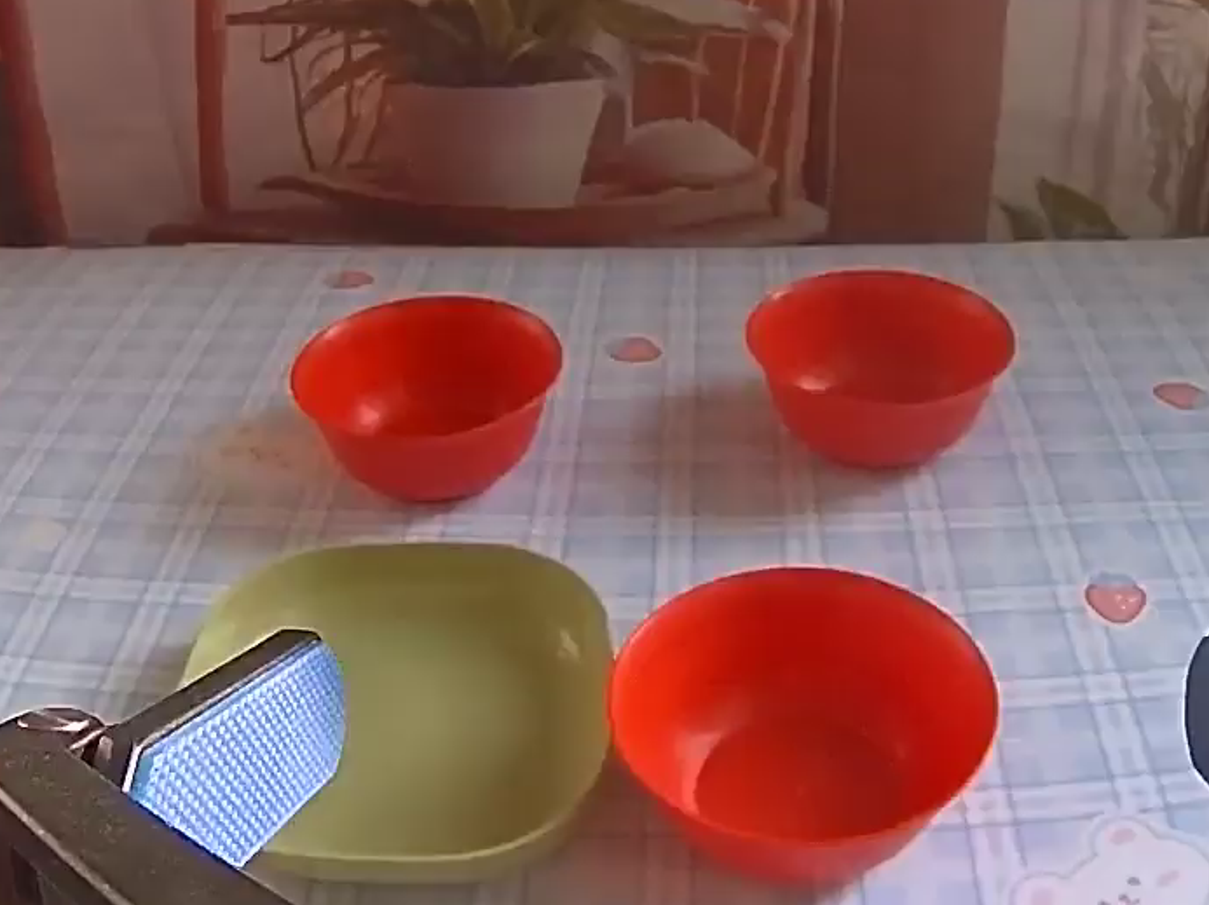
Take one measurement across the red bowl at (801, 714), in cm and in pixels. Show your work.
Physical size ~ 10.7 cm
Edges: (694, 588), (916, 832)
Size in pixels = sqrt((916 - 694)**2 + (832 - 588)**2) = 330 px
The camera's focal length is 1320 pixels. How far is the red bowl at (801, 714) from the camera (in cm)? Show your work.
Depth = focal length * physical size / size in pixels = 1320 * 10.7 / 330 = 42.8 cm
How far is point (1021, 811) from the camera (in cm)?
40.5
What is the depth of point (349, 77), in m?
0.804
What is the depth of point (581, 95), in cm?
82.2
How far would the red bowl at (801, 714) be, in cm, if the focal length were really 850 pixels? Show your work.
Depth = focal length * physical size / size in pixels = 850 * 10.7 / 330 = 27.6 cm
